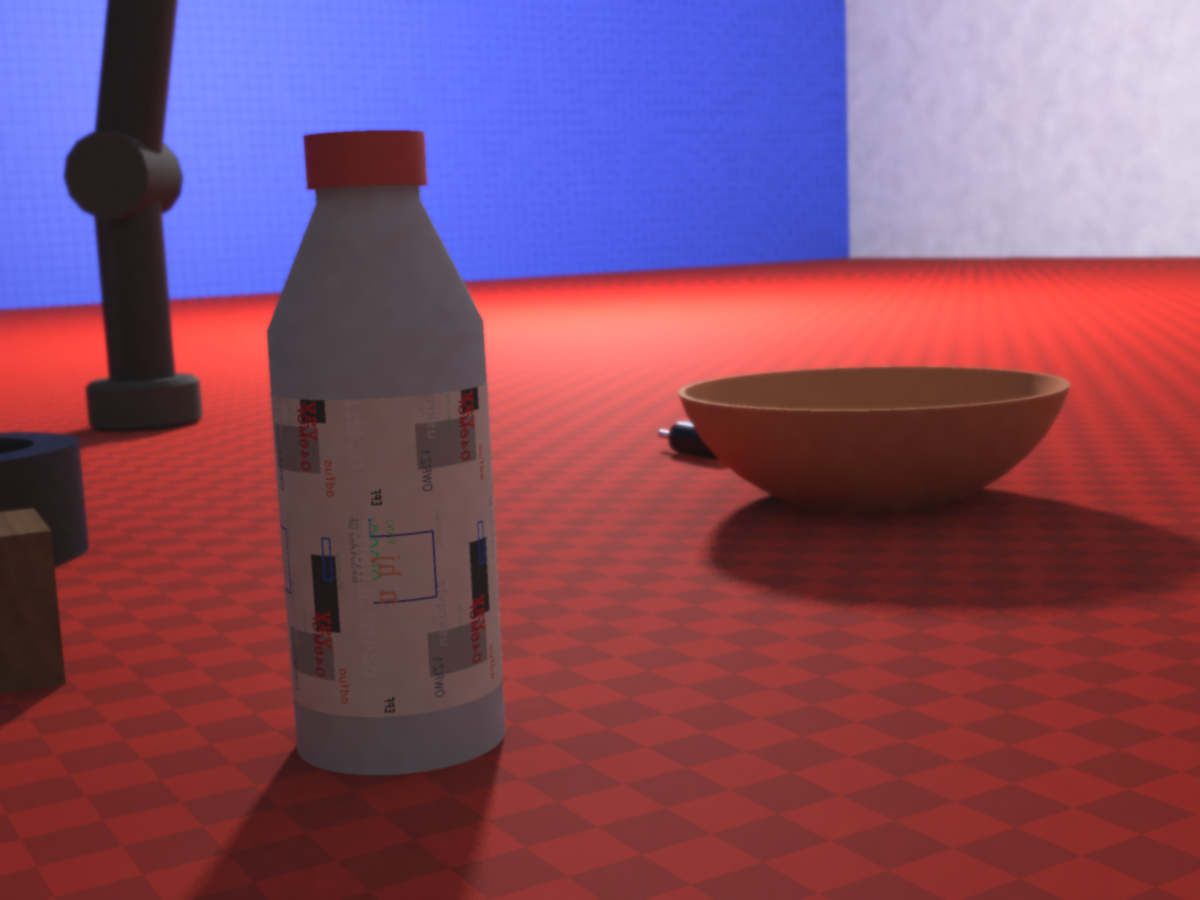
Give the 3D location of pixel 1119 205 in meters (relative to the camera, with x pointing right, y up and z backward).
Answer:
(1.277, 0.601, -3.670)

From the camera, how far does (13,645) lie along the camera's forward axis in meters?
0.450

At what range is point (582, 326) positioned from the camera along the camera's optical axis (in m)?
1.968

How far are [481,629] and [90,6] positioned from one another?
3326 mm

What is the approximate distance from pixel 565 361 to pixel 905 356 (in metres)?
0.329

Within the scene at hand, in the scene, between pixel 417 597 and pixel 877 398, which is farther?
pixel 877 398

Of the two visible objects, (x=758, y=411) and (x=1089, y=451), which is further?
(x=1089, y=451)

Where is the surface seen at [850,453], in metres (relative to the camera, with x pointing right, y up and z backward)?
(0.105, -0.001, -0.625)

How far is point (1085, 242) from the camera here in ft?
12.375

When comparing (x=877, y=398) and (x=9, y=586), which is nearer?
(x=9, y=586)

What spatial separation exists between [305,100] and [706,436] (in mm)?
3149

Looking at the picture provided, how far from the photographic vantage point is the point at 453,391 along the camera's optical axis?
0.364m

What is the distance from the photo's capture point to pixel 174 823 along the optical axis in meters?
0.344

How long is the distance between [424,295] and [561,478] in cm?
43.5

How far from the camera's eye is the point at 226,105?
3.518m

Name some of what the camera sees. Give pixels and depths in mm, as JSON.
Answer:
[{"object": "bowl", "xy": [874, 441], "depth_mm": 619}]

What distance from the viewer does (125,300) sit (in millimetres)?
1059

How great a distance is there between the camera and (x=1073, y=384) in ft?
3.650
